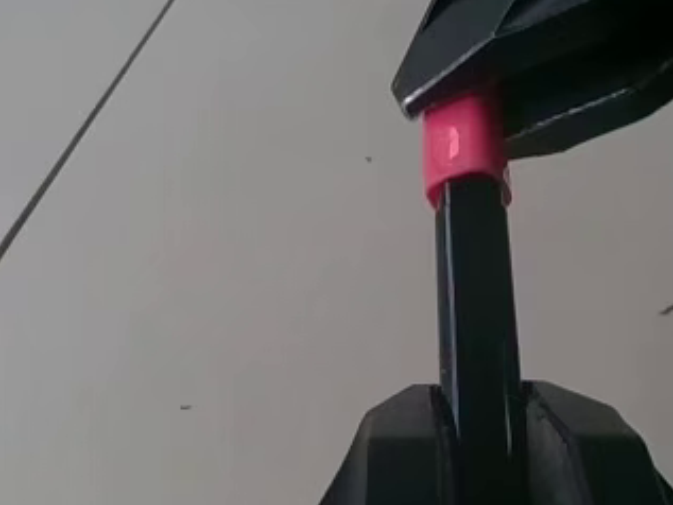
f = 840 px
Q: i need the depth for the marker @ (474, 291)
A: Approx. 9.6 centimeters.
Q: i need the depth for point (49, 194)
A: Approx. 21.7 centimeters.
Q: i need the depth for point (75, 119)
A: Approx. 23.4 centimeters.
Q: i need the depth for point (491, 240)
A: Approx. 9.9 centimeters.
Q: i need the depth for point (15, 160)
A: Approx. 22.5 centimeters.
